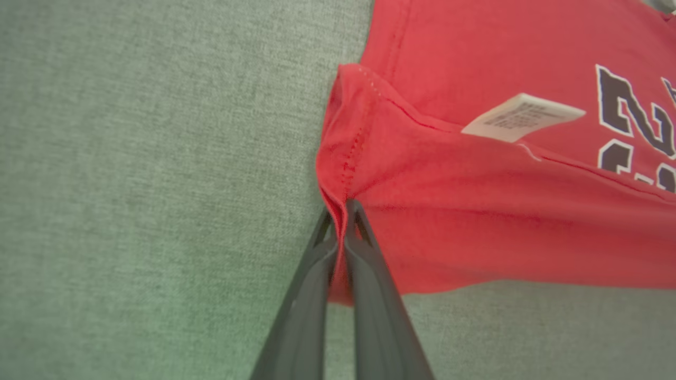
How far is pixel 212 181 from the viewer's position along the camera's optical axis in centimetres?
9.8

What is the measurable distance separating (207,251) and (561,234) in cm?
16.9

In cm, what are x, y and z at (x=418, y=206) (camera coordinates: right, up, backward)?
(3.5, -0.2, -11.2)

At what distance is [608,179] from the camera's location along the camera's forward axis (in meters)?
0.128

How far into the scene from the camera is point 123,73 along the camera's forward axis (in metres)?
0.093

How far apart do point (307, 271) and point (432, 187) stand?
2.76 inches

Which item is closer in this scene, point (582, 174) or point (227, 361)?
point (227, 361)

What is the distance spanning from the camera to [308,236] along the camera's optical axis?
10.5cm

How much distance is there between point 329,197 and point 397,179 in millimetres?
32

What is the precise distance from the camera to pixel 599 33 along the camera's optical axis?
0.469ft

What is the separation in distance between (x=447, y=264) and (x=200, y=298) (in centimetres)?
10.5

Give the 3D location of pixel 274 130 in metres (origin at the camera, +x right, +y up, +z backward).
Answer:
(-0.026, 0.029, -0.103)

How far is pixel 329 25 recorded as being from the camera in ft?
0.365

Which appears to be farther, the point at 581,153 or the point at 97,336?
the point at 581,153

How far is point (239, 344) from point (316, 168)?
78mm

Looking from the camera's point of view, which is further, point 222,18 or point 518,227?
point 518,227

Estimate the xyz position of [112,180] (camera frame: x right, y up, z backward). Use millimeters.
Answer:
(-84, 8, -91)

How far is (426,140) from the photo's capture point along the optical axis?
0.110 meters

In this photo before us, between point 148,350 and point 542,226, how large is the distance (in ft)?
0.612

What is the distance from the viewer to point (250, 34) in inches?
4.08

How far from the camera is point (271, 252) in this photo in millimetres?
102
